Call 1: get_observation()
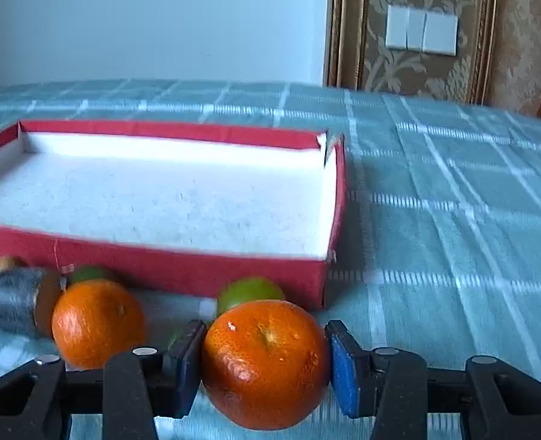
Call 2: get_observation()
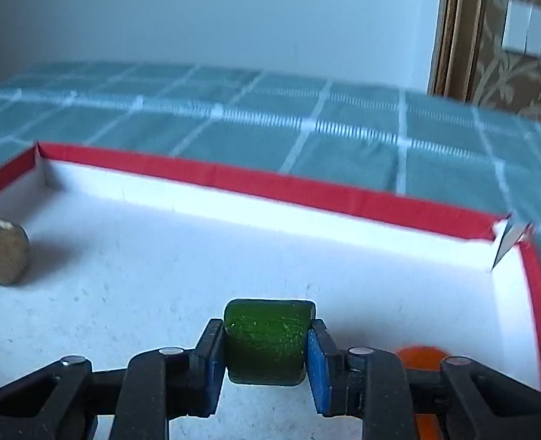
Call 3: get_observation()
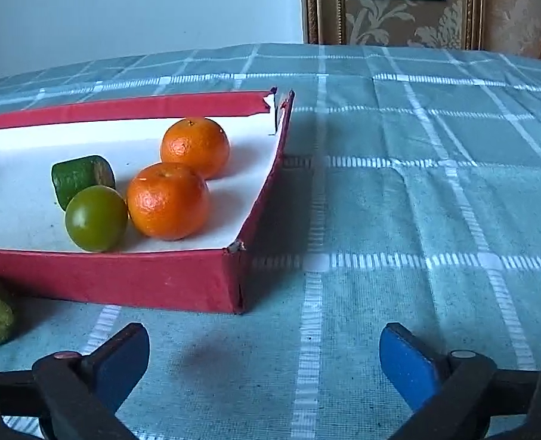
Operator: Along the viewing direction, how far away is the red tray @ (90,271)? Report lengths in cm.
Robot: The red tray @ (90,271) lies at roughly 17.9 cm from the camera.
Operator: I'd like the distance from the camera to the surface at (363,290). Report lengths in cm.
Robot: From the viewpoint of this photo, the surface at (363,290) is 19.7 cm away.
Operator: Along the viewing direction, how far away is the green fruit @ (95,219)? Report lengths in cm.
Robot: The scene depth at the green fruit @ (95,219) is 21.5 cm.
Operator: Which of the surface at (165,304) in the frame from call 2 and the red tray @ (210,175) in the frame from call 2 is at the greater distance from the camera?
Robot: Between the surface at (165,304) in the frame from call 2 and the red tray @ (210,175) in the frame from call 2, the one lying at greater depth is the red tray @ (210,175) in the frame from call 2.
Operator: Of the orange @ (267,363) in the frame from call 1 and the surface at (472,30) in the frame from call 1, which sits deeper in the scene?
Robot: In terms of distance to the camera, between the orange @ (267,363) in the frame from call 1 and the surface at (472,30) in the frame from call 1 the larger belongs to the surface at (472,30) in the frame from call 1.
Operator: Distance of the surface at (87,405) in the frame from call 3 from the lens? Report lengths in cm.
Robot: The camera sees the surface at (87,405) in the frame from call 3 at a depth of 7.0 cm.
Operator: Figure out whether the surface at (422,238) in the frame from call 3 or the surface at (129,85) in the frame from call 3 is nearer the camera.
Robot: Of the surface at (129,85) in the frame from call 3 and the surface at (422,238) in the frame from call 3, the shallower in depth is the surface at (422,238) in the frame from call 3.
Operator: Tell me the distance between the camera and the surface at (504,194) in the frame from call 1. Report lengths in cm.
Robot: From the look of it, the surface at (504,194) in the frame from call 1 is 37.8 cm from the camera.
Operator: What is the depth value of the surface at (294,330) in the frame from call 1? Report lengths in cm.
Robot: The photo places the surface at (294,330) in the frame from call 1 at a depth of 12.1 cm.
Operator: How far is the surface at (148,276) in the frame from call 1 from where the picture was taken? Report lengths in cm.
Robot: Along the camera's viewing axis, the surface at (148,276) in the frame from call 1 is 23.5 cm out.
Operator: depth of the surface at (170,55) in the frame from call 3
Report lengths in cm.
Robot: The range from the camera to the surface at (170,55) in the frame from call 3 is 61.2 cm.
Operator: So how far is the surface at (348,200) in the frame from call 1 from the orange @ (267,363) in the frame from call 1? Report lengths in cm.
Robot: The direct distance between the surface at (348,200) in the frame from call 1 and the orange @ (267,363) in the frame from call 1 works out to 25.4 cm.
